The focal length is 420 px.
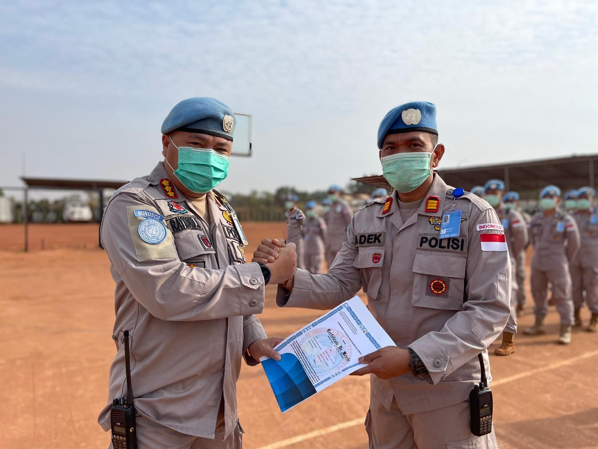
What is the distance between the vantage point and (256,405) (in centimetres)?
449

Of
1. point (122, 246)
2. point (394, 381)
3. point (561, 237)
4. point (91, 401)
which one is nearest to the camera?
point (122, 246)

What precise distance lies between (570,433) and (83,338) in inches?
268

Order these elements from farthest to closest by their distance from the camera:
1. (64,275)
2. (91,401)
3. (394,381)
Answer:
(64,275) > (91,401) > (394,381)

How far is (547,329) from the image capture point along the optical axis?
7664mm

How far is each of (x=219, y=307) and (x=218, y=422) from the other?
2.10 ft

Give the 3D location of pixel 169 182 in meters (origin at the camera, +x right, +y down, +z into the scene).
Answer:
(-0.67, -0.22, 2.18)

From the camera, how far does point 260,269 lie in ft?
6.52

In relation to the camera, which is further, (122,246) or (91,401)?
(91,401)

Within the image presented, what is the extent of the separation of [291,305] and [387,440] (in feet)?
2.86

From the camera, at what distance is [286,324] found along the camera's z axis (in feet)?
25.5

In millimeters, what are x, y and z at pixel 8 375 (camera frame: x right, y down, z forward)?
(-3660, 1897, 5316)

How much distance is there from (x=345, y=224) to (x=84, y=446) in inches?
335

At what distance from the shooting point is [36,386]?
16.3ft

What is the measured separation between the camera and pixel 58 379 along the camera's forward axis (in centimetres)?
516

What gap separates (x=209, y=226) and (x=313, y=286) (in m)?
0.68

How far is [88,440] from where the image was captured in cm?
378

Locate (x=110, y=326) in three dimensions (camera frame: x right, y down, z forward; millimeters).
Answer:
(-3429, 1859, 7668)

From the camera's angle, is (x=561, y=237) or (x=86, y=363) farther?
(x=561, y=237)

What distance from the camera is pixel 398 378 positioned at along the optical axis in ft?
6.98

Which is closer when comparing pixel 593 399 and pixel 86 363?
pixel 593 399

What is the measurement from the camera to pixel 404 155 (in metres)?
2.32

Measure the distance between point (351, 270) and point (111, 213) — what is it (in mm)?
1390
